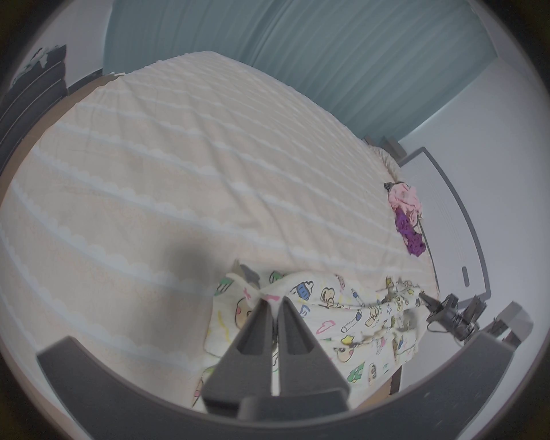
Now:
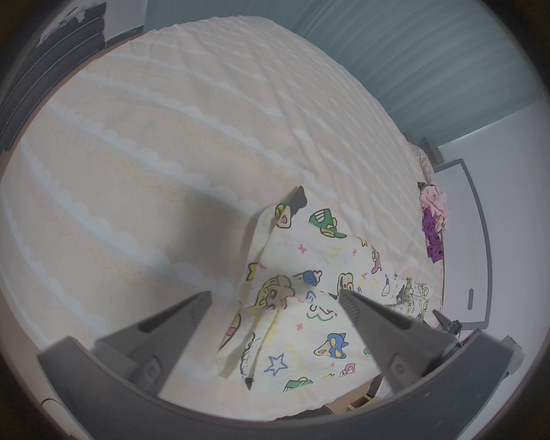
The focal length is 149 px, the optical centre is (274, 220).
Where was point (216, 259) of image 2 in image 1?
[172, 337]
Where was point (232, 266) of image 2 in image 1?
[187, 341]
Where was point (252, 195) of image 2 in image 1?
[192, 272]
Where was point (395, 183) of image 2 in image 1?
[357, 197]
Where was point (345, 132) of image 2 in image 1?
[292, 165]
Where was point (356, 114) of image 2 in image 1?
[305, 138]
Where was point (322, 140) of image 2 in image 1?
[265, 184]
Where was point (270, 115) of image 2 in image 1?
[205, 175]
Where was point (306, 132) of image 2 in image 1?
[246, 182]
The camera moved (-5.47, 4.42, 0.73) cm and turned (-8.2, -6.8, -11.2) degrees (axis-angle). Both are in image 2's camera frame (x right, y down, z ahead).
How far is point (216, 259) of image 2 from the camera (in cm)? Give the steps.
Match in image 1: (172, 337)
Lens distortion: too large to triangulate
Depth by eye: about 12.1 cm
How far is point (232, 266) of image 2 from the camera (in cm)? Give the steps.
Match in image 1: (187, 341)
Lens distortion: too large to triangulate
Depth by eye: about 12.6 cm
